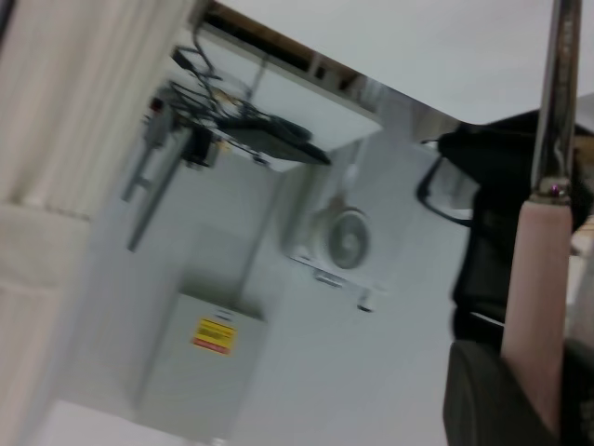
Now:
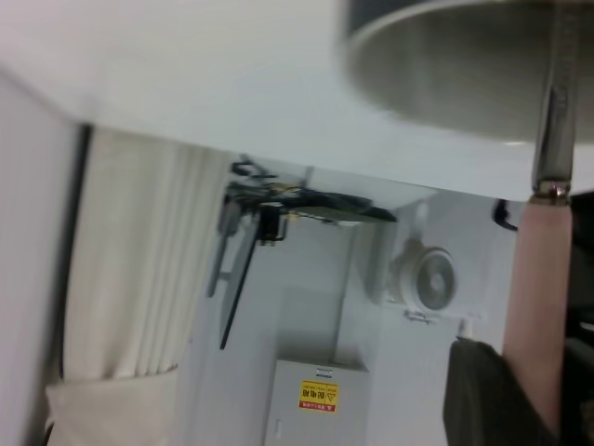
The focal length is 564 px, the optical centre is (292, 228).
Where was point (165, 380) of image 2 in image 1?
[75, 226]
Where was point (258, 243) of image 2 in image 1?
[184, 163]
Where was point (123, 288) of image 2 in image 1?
[49, 105]
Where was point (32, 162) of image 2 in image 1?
out of view
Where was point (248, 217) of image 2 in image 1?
[177, 133]
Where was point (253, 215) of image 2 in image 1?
[184, 131]
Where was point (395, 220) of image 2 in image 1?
[329, 163]
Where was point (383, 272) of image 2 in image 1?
[301, 226]
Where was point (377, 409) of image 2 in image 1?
[268, 358]
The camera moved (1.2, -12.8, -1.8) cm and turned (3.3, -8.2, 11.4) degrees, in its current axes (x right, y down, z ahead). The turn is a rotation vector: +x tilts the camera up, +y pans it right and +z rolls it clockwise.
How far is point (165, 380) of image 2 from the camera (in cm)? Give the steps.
Match in image 1: (75, 226)
Lens distortion: small
With the camera's turn undone = (75, 226) rotated by (-3.3, 8.2, -11.4) degrees = (169, 291)
Parallax in y = 291 - 380 = -89 px
Pixels from centre = 291 - 228 = 63 px
Depth = (focal length * move down - pixels from centre * move ahead) / parallax = (564 * (-12.8) - 63 * (-1.8)) / (-89) = (-7219.2 - (-113.4)) / (-89) = -7105.8 / (-89) = 79.8 cm
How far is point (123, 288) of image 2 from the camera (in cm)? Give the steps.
Match in image 1: (49, 105)
Lens distortion: small
With the camera's turn undone = (49, 105) rotated by (-3.3, 8.2, -11.4) degrees = (126, 183)
Parallax in y = 183 - 288 = -105 px
Pixels from centre = 183 - 228 = -45 px
Depth = (focal length * move down - pixels from centre * move ahead) / parallax = (564 * (-12.8) - (-45) * (-1.8)) / (-105) = (-7219.2 - 81) / (-105) = -7300.2 / (-105) = 69.5 cm
